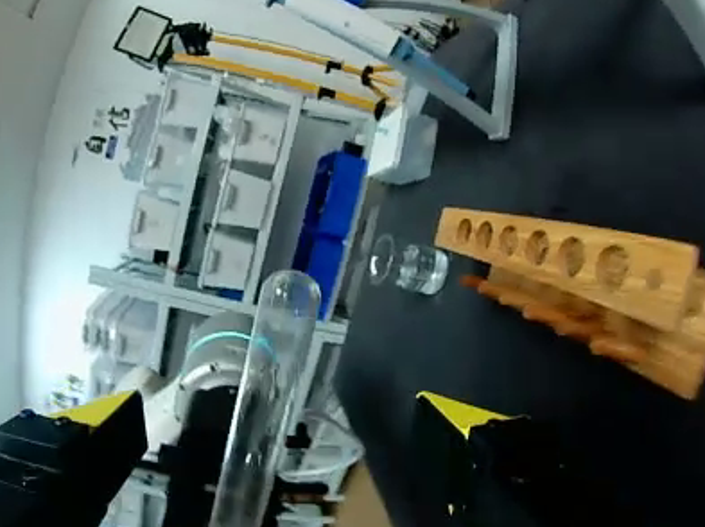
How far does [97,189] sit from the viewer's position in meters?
2.035

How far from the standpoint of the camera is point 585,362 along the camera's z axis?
234 mm

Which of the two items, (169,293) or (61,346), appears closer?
(169,293)

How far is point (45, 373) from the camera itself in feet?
6.905

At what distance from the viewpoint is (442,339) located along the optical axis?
0.442 metres

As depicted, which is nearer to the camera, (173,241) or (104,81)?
(173,241)

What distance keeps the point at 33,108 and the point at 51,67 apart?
32.2 cm

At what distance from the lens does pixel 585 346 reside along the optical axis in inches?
9.41

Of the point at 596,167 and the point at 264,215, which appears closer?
the point at 596,167

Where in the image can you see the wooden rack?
[578, 305]

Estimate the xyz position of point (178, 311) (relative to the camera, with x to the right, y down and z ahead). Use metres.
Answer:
(-1.075, 0.300, 2.169)

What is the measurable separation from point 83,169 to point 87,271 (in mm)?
707

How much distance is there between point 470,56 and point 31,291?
294.9 cm

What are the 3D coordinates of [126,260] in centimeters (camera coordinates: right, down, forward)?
(-141.1, -1.9, 207.7)

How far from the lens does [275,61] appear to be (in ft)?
7.018

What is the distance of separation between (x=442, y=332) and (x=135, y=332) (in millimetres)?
1830

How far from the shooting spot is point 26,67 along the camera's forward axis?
4.607ft

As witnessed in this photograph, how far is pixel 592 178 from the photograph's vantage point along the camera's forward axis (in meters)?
0.260
